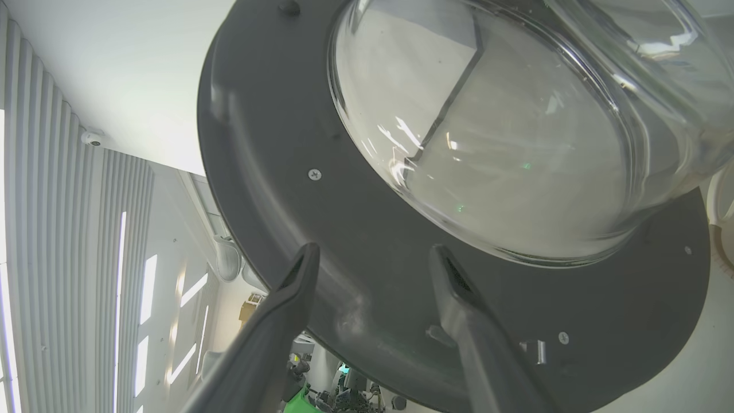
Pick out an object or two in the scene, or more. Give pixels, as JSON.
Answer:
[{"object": "glass bowl", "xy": [504, 132]}]

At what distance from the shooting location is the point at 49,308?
145.7cm
